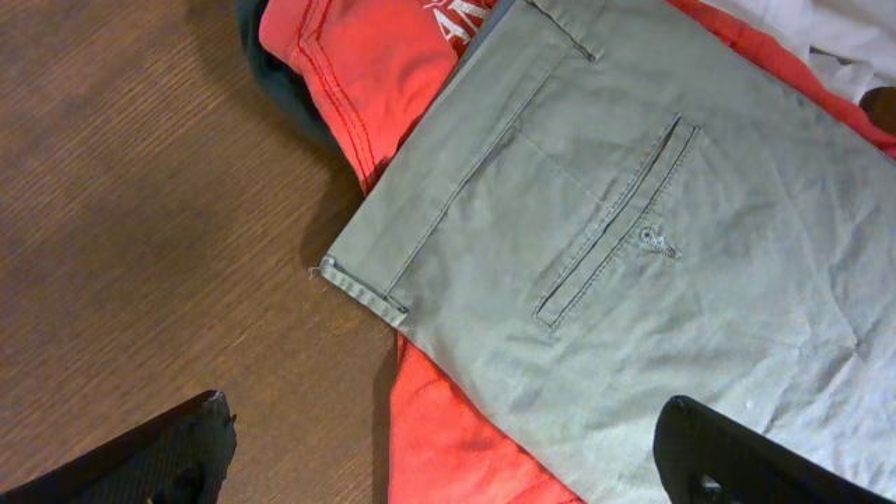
Question: If I want the fingers aimed exactly at the red garment near 350,70, how do I shift them without going forward, in centimeters?
Answer: left by 4.4 centimetres, up by 6.0 centimetres

Question: remaining TCP advance to the welt back pocket near 615,223, in centimeters?
Answer: 15.1 centimetres

Question: For this image, determine the depth of the red garment near 350,70. Give it in centimeters.
Answer: 20.8 centimetres

Question: Where does the welt back pocket near 615,223 sit, left or right, with respect to the gripper?
Answer: right

